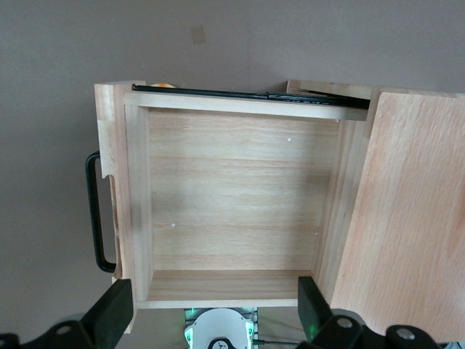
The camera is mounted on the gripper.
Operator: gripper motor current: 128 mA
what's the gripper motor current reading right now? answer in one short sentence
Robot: the gripper motor current is 128 mA.
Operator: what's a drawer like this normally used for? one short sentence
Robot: it's used for storing things.
Operator: Check whether the top drawer located at (232, 210) lies right of the TCP. Return a boolean.
Robot: true
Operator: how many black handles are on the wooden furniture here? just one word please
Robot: one
Operator: lateral offset of the black handle located at (95, 210) from the end effector's fingertips. Use cm. Leave out the unit. Positive means right.
Robot: -16.0
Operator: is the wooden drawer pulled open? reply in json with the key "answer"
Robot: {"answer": "yes"}
